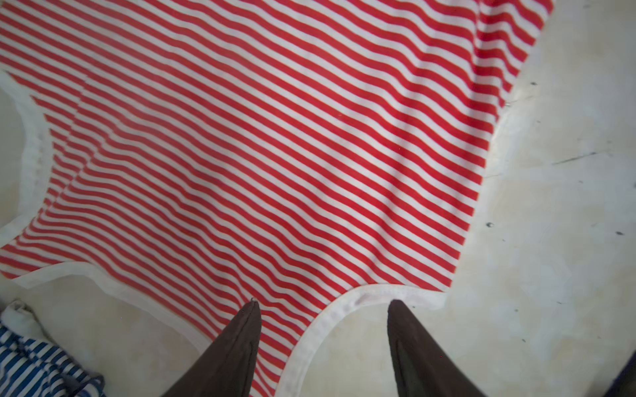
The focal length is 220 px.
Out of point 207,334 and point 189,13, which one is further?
point 207,334

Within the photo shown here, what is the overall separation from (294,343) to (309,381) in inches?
1.25

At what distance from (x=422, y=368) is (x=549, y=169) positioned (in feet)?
0.512

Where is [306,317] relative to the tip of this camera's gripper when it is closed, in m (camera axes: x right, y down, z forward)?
(-0.009, 0.043, 0.083)

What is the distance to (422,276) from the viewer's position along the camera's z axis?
0.530ft

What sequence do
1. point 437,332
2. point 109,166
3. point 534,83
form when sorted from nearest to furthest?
point 534,83
point 437,332
point 109,166

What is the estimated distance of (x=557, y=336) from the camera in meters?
0.153

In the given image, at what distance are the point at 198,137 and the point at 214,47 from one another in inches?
2.56

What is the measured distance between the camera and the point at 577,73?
0.451ft

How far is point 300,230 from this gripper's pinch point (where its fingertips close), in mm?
82

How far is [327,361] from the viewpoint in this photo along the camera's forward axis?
178mm

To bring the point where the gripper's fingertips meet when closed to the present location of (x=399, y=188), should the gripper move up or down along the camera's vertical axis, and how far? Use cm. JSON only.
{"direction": "up", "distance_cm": 5.3}

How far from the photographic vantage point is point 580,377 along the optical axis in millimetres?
153

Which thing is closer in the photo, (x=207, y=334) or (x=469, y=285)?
(x=469, y=285)

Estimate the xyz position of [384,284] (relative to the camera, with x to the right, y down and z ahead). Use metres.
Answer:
(0.048, 0.064, 0.166)

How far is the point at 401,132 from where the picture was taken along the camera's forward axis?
6.08 inches

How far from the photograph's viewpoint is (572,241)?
0.146 metres

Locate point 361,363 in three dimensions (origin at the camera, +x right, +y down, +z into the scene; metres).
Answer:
(0.033, 0.126, 0.174)

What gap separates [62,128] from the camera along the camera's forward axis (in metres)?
0.194

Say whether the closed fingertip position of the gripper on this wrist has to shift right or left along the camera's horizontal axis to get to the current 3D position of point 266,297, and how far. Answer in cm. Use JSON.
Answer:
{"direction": "left", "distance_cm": 4.2}

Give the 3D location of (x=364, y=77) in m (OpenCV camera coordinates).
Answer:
(0.032, -0.074, 0.155)

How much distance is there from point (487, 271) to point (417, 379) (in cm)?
12.2

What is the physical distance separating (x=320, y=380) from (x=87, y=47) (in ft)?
1.050

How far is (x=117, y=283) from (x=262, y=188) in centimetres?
16.1

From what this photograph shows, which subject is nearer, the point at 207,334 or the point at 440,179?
the point at 440,179

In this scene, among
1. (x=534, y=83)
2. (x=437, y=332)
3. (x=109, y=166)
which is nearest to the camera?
(x=534, y=83)

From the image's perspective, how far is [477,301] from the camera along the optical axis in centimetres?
15.8
